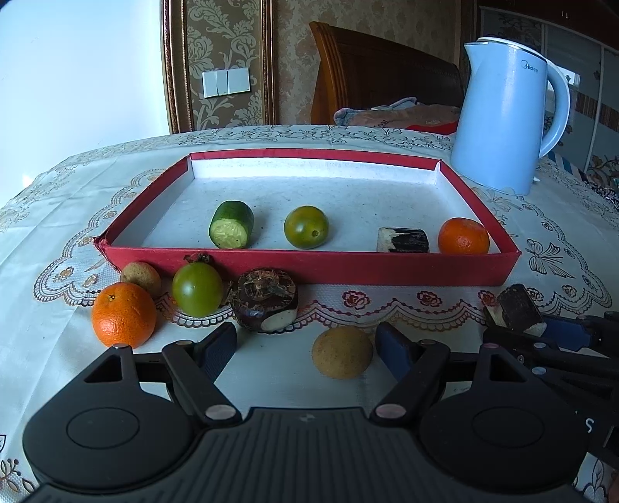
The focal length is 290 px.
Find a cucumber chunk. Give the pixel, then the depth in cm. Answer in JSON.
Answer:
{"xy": [231, 224], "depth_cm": 21.1}

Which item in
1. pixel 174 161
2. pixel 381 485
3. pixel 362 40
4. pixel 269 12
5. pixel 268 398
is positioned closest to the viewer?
pixel 381 485

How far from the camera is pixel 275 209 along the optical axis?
0.918ft

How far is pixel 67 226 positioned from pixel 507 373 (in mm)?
412

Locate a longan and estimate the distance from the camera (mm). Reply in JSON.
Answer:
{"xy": [342, 352], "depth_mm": 135}

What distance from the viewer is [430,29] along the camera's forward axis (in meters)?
1.50

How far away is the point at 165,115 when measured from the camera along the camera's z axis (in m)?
0.75

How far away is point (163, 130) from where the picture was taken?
775mm

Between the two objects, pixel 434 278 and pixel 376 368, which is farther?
pixel 434 278

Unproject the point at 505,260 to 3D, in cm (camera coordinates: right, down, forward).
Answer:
(14.6, 0.2, 17.6)

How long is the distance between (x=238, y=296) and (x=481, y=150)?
39.2 centimetres

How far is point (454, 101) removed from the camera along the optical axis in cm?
194.1

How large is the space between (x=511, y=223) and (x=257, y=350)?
303 mm

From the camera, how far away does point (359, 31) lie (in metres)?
1.12

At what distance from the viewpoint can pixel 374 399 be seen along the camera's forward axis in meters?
0.13

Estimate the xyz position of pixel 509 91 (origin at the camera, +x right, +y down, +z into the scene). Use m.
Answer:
(0.285, -0.233, 0.281)

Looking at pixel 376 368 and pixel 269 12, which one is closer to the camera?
pixel 376 368

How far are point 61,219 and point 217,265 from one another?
0.29 meters

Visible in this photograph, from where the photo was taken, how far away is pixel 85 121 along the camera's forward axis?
61.3 cm
